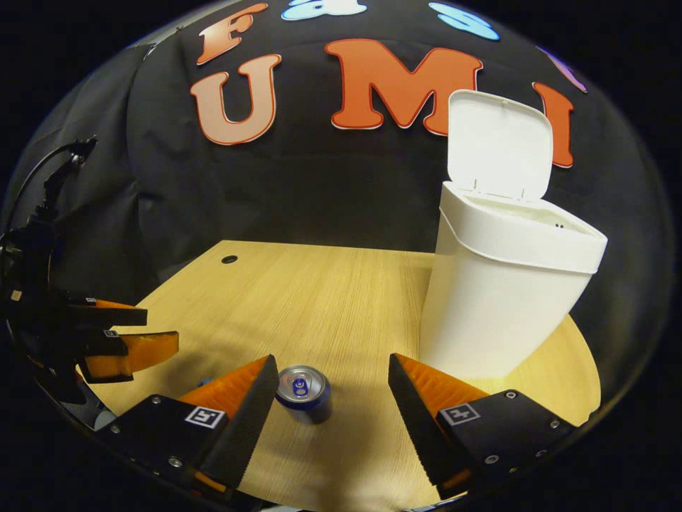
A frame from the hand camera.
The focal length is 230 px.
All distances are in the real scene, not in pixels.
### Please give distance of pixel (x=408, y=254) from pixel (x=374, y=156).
approximately 31.3 centimetres

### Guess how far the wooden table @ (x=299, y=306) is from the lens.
approximately 44.1 centimetres

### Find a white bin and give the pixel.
(x=501, y=299)

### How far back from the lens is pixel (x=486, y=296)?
approximately 19.2 centimetres

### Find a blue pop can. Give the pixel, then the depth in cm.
(x=304, y=391), 17.6 centimetres

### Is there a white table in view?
nope

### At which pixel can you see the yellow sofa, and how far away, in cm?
This photo doesn't show any yellow sofa.

